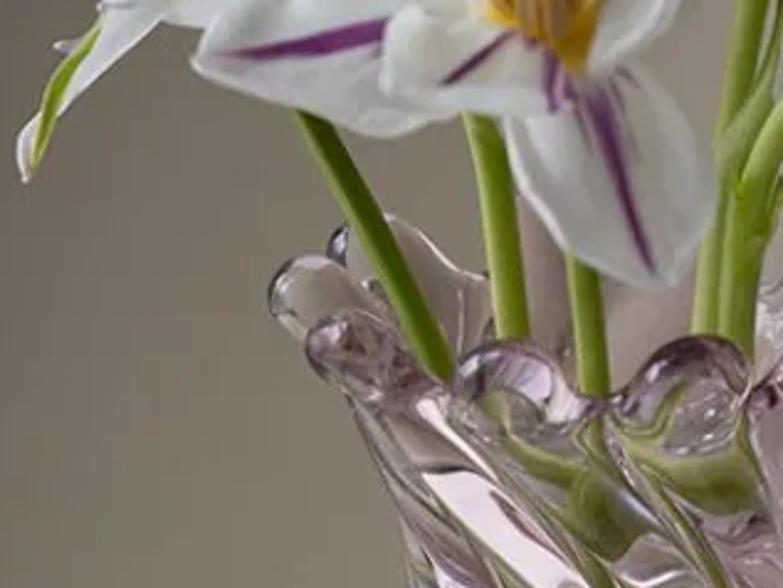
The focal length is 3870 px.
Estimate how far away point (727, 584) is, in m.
0.593
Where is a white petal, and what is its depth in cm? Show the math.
Position in the image: (322, 45)
Edge pixels: (196, 53), (463, 8)
Apparent span = √((463 − 196)² + (53 − 8)²) = 271 px
Actual span ≈ 3.5 cm
Depth = focal length × actual span / apparent span = 3870 × 3.5 / 271 = 50.0 cm
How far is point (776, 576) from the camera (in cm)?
60.4
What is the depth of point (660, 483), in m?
0.579
